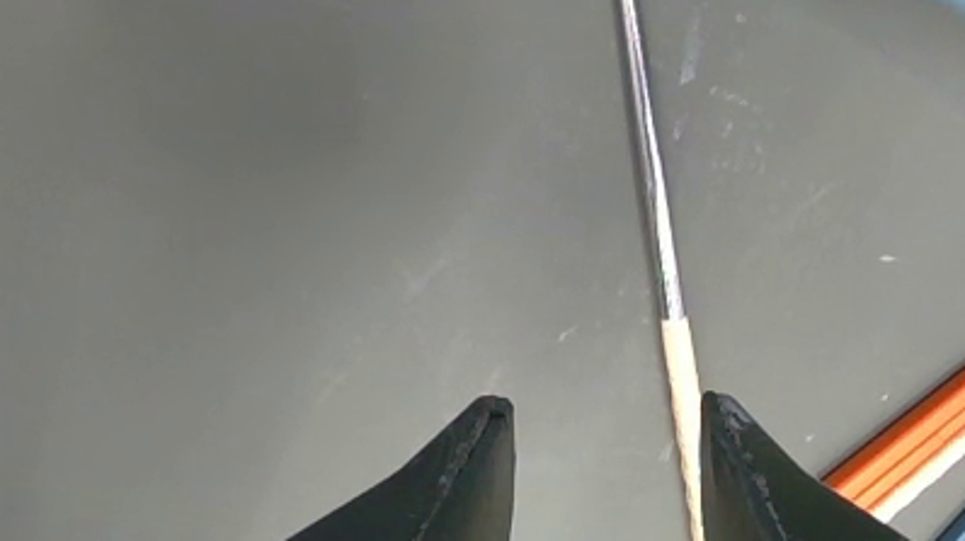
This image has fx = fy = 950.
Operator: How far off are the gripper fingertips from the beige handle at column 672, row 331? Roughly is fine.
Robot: 0.08 metres
